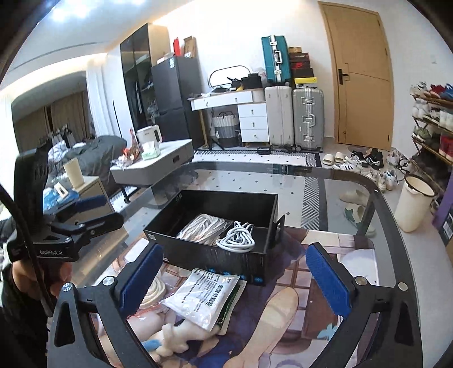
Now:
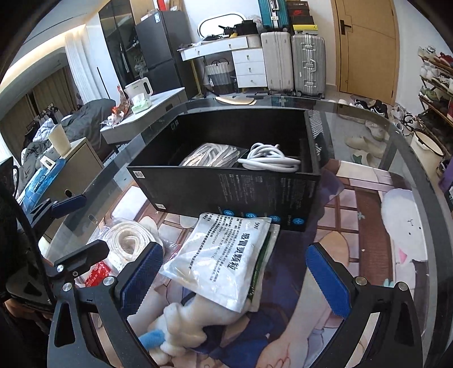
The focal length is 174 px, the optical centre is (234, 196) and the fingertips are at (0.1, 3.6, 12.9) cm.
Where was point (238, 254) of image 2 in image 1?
[213, 297]
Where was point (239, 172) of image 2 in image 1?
[216, 248]
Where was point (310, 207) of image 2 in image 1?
[263, 272]
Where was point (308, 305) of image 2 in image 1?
[260, 336]
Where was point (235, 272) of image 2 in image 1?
[210, 307]
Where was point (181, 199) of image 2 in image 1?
[180, 258]
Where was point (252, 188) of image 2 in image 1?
[225, 257]
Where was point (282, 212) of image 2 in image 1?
[246, 273]
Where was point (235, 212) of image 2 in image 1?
[216, 270]
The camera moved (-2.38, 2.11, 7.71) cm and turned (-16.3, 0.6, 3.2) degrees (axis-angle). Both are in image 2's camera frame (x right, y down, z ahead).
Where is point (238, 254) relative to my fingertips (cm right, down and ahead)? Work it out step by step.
Match in image 1: (213, 297)
Lens distortion: too large to triangulate
Depth ≈ 12.2 cm
Right of the camera ≈ 0.2 cm
Down from the camera ≈ 4.3 cm
Offset = (right, down, depth) - fingertips = (0.2, 4.3, 12.2) - (0.1, 3.6, 12.9) = (0.1, 0.7, -0.7) cm
Would closing now pinch that exact spot? yes
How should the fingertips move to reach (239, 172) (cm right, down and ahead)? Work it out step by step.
Match in image 1: (216, 248)
Lens distortion: too large to triangulate
Depth ≈ 12.0 cm
Right of the camera = (x - centre x) · depth / focal length = (239 - 234) · 12.0 / 174 = 0.3 cm
Down from the camera = (y - centre y) · depth / focal length = (172 - 196) · 12.0 / 174 = -1.7 cm
Offset = (right, down, depth) - fingertips = (0.3, -1.7, 12.0) - (0.1, 3.6, 12.9) = (0.2, -5.3, -0.9) cm
Would closing now pinch that exact spot? no
